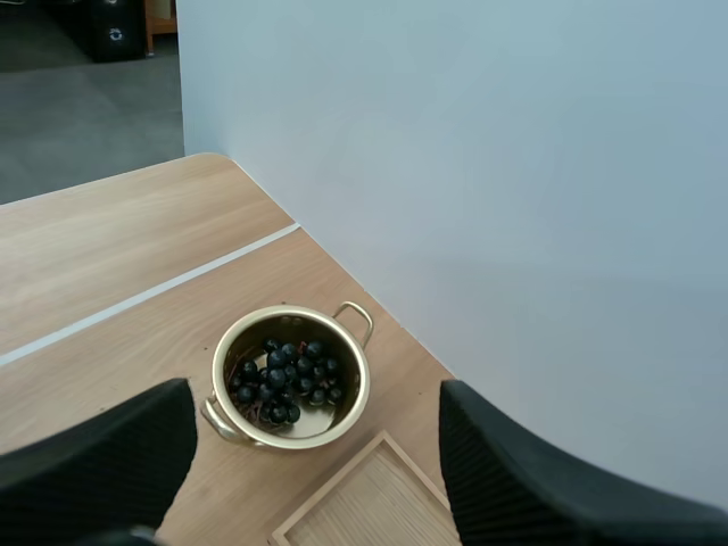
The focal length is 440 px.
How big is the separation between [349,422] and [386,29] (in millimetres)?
404

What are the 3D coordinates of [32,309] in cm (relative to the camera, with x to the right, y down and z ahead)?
(-37.9, 3.7, 49.4)

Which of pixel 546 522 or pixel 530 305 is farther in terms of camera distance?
pixel 530 305

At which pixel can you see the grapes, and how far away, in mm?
(284, 378), 465 mm

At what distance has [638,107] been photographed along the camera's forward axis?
33.3 centimetres

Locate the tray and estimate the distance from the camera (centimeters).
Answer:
[364,499], 46.1 centimeters

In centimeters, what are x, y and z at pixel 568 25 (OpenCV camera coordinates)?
(15.7, -19.7, 34.1)

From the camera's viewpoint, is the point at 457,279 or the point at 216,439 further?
the point at 457,279

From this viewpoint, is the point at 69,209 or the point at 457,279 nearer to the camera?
the point at 457,279

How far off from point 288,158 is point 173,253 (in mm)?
213

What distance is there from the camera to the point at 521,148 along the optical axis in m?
0.409

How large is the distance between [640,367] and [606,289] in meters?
0.085

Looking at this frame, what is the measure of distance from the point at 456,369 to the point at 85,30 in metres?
2.248

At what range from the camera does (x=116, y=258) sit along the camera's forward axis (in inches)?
22.41

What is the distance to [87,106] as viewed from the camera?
70.27 inches

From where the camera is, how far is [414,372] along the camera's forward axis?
0.594 metres

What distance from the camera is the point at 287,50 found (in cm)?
56.0

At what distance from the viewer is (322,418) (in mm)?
506

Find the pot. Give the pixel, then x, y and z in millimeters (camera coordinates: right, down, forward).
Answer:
[232, 347], at (-144, 75, 473)

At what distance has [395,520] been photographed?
45.6 centimetres
